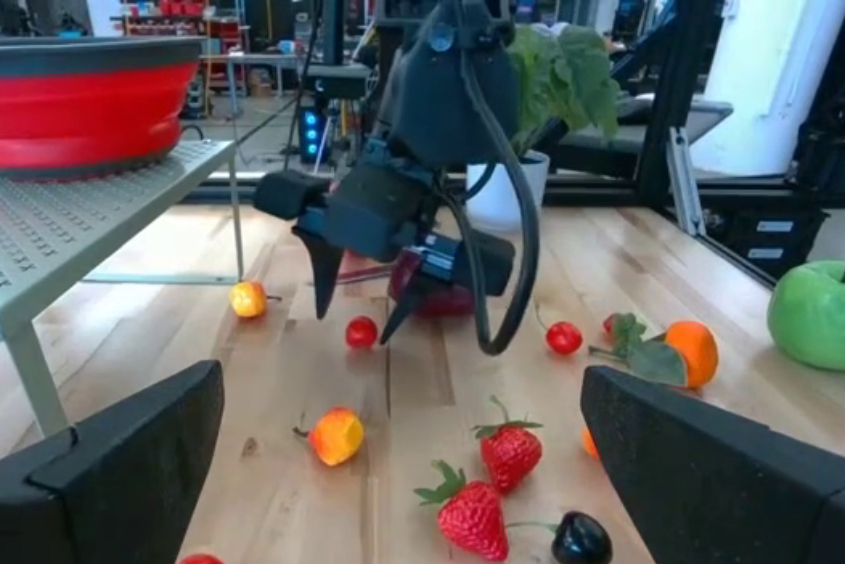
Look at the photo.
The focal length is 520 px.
Would moving the gripper rightward in the image take it from the fruit at (x=820, y=299) toward the strawberry at (x=473, y=529)?
No
If the arm reached for the image centre instead of the fruit at (x=820, y=299), which way would it need to shift to reach the fruit at (x=820, y=299), left or right?
Right
Taking leftward in the camera view as positive, is the sideways position of the strawberry at (x=473, y=529) minus that of the gripper negative or positive?
Negative
Should the photographer's focus distance for the fruit at (x=820, y=299) be set farther or nearer compared with that for the strawberry at (x=473, y=529)?
Farther
Turn the image upside down: which of the fruit at (x=820, y=299) or the strawberry at (x=473, y=529) would now appear higher?
The strawberry
After applying np.flipud to the image, which would appear higher, the fruit at (x=820, y=299) or the strawberry at (x=473, y=529)?
The strawberry
